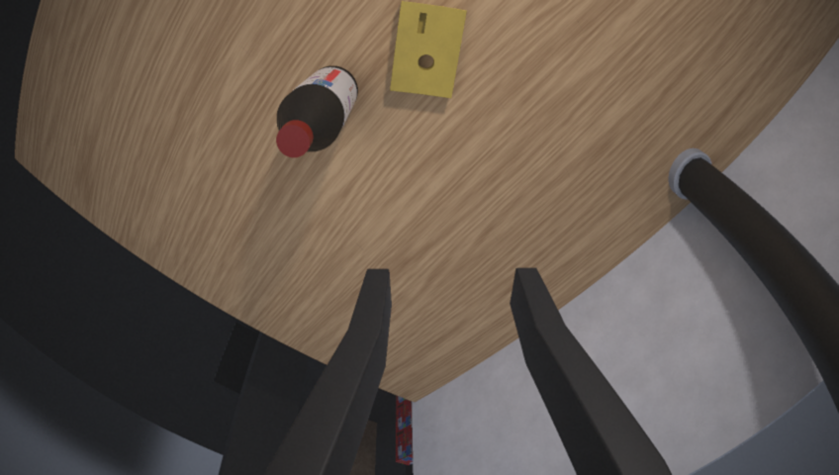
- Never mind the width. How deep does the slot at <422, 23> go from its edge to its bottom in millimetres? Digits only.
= 9
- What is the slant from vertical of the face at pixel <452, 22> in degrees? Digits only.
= 90
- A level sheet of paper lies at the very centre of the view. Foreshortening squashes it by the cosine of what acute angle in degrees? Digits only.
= 36
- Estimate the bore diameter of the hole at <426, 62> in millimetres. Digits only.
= 20
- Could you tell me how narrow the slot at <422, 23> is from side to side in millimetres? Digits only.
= 8
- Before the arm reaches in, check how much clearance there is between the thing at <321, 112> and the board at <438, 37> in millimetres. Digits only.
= 42
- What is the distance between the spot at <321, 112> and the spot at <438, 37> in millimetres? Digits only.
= 183
